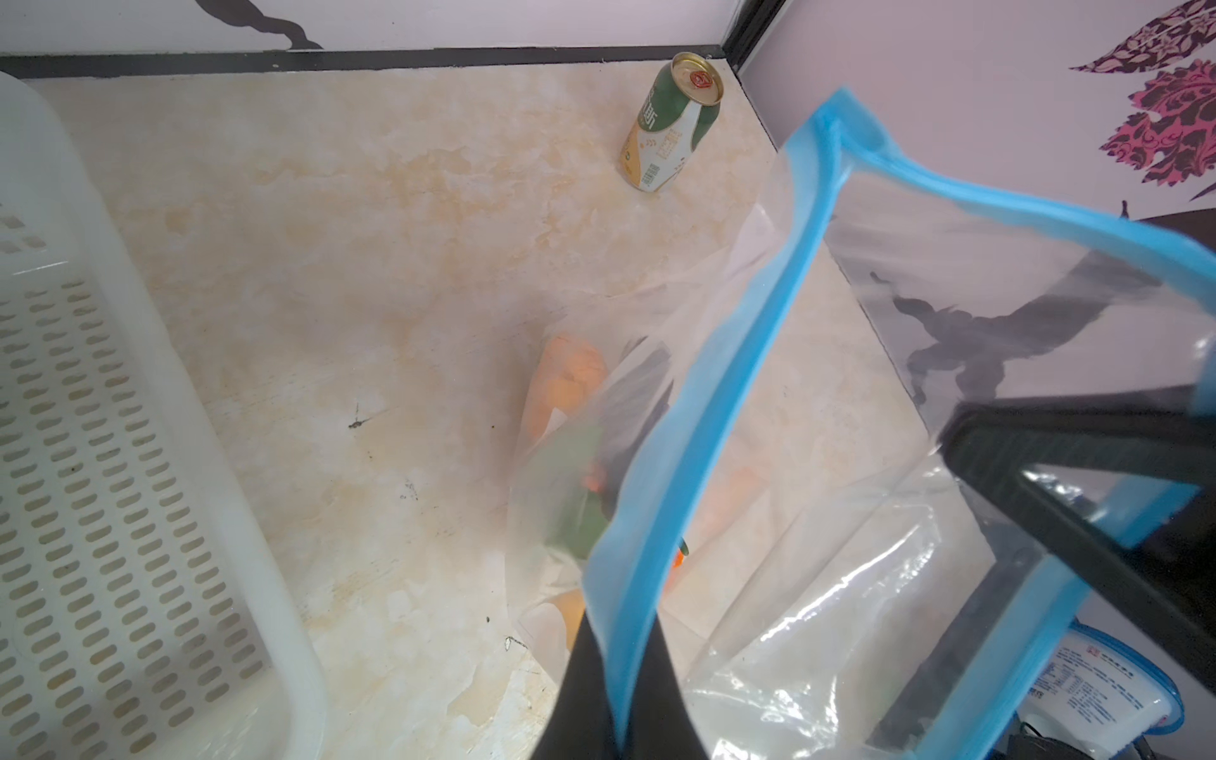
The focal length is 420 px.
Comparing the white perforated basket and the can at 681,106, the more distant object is the can.
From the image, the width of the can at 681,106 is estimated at 2.5 inches.
